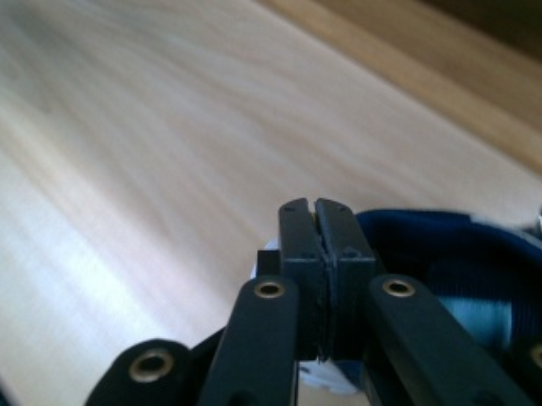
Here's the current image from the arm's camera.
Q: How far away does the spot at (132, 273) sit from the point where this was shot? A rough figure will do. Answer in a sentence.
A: From where the picture was taken, the spot at (132, 273) is about 23 cm away.
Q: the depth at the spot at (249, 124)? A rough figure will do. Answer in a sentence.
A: The spot at (249, 124) is at a depth of 26 cm.
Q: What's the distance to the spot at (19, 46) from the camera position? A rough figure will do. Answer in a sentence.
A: The range from the camera to the spot at (19, 46) is 31 cm.
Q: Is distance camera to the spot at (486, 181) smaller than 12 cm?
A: nope
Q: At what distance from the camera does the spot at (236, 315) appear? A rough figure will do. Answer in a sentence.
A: The estimated depth of the spot at (236, 315) from the camera is 6 cm.
